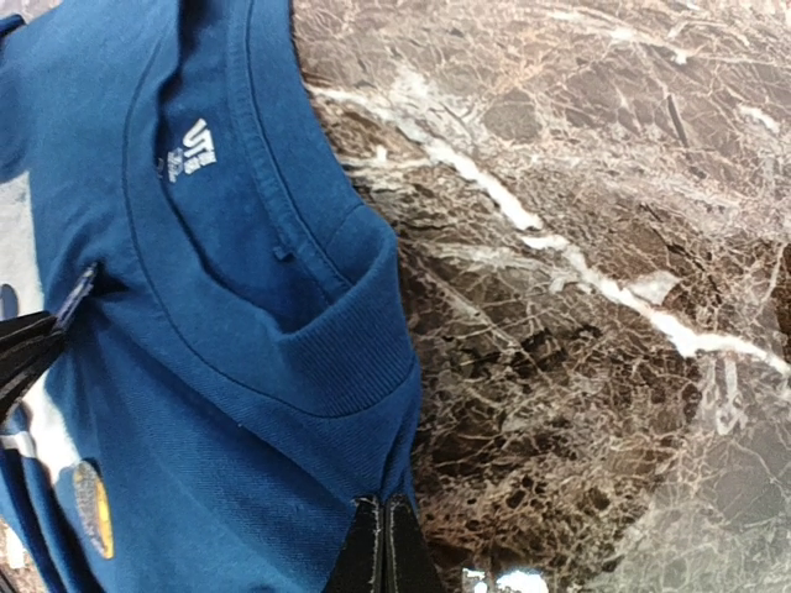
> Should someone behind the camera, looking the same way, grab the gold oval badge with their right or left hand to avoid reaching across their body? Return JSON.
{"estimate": "left"}
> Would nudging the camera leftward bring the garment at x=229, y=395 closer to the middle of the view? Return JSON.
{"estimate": "yes"}
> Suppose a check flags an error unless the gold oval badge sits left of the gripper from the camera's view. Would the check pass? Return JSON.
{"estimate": "yes"}
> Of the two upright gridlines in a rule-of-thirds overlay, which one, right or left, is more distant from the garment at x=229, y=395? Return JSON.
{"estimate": "right"}
